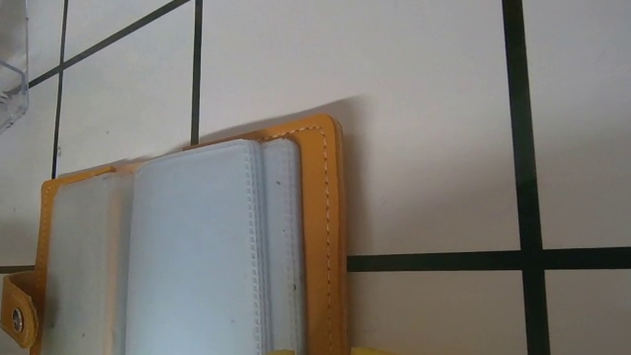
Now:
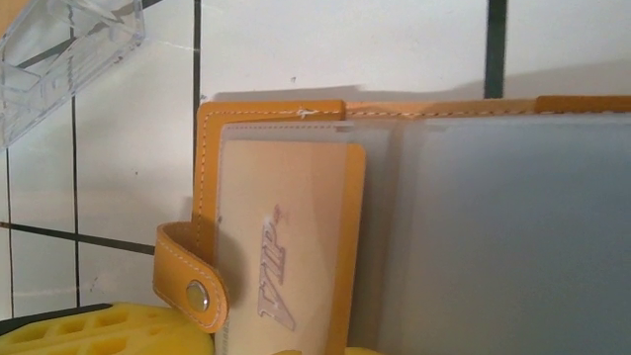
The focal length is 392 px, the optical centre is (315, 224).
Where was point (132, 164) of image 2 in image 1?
[11, 204]
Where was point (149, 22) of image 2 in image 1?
[32, 97]
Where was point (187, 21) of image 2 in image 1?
[53, 99]
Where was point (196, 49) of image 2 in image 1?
[57, 119]
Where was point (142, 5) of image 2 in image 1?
[29, 86]
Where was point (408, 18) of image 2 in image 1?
[160, 100]
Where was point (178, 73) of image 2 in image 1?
[45, 135]
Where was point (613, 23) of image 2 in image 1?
[237, 105]
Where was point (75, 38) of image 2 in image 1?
out of view
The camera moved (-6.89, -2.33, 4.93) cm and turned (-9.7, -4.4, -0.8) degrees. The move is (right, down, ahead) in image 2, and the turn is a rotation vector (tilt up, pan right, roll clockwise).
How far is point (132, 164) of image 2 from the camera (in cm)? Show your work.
Match in image 1: (11, 204)
Lens distortion: small
Without the rotation = (11, 204) rotated by (9.7, 4.4, 0.8) degrees = (51, 135)
Parallax in x = 51 - 132 = -81 px
Pixels from centre = 51 - 315 = -264 px
Depth = (focal length * move right - pixels from centre * move ahead) / parallax = (392 * (-6.89) - (-264) * 4.93) / (-81) = (-2700.88 - (-1301.52)) / (-81) = -1399.36 / (-81) = 17.3 cm
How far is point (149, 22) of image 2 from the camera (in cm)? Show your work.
Match in image 1: (32, 97)
Lens distortion: small
Without the rotation = (32, 97) rotated by (9.7, 4.4, 0.8) degrees = (60, 24)
Parallax in x = 60 - 149 = -89 px
Pixels from centre = 60 - 315 = -255 px
Depth = (focal length * move right - pixels from centre * move ahead) / parallax = (392 * (-6.89) - (-255) * 4.93) / (-89) = (-2700.88 - (-1257.15)) / (-89) = -1443.73 / (-89) = 16.2 cm
